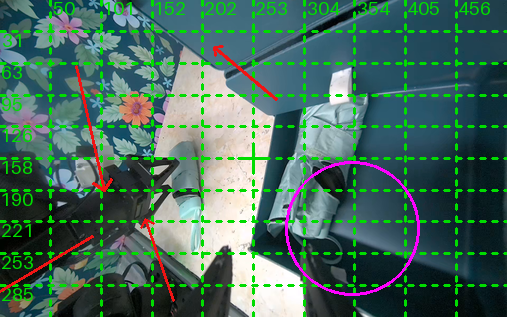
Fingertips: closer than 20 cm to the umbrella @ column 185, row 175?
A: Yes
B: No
B
